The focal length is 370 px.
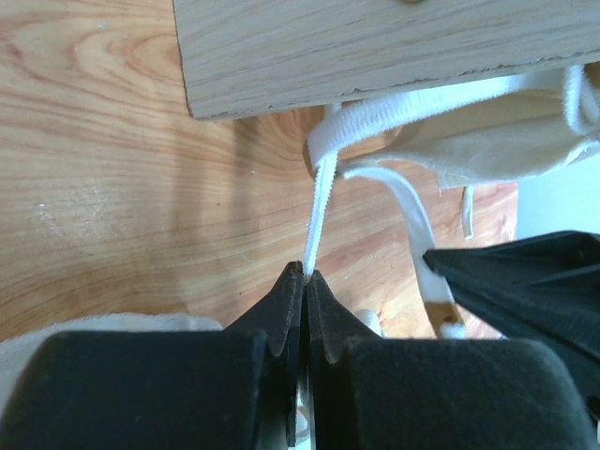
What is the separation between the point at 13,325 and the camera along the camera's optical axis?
0.109 metres

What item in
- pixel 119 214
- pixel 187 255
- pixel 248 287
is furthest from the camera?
pixel 248 287

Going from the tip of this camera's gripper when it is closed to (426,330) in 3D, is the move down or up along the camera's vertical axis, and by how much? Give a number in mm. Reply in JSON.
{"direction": "down", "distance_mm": 84}

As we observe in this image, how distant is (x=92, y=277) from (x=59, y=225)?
20mm

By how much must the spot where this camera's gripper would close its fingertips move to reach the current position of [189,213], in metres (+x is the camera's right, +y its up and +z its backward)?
(-0.047, 0.025, -0.002)

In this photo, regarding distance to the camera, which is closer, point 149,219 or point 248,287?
point 149,219

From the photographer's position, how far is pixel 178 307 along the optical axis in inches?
5.96

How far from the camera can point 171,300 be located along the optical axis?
0.487 feet

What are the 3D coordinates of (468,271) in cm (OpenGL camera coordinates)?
(6.7, -1.8, -15.0)

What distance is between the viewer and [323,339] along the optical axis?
7.5cm

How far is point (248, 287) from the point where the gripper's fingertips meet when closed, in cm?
4.3

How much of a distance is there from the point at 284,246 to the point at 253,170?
45mm

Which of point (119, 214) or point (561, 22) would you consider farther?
point (119, 214)

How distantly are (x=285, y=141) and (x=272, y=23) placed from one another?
0.083 meters

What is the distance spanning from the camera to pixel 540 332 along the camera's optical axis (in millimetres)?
140

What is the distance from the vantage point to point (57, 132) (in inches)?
4.46

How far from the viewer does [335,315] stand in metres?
0.093

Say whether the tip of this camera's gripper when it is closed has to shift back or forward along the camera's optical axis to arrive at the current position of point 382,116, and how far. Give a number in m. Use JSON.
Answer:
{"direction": "back", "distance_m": 0.036}

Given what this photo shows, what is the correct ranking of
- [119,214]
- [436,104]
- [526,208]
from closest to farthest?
1. [436,104]
2. [119,214]
3. [526,208]

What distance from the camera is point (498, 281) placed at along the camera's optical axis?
14.7 centimetres

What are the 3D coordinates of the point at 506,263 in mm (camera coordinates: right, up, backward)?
(88, -16, -160)

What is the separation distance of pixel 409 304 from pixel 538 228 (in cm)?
53.1

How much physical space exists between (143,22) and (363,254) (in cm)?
18.8

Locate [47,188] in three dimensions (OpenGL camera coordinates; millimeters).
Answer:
(-80, 12, -113)

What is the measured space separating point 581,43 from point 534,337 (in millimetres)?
114

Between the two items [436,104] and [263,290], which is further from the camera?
[263,290]

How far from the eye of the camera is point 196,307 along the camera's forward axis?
158mm
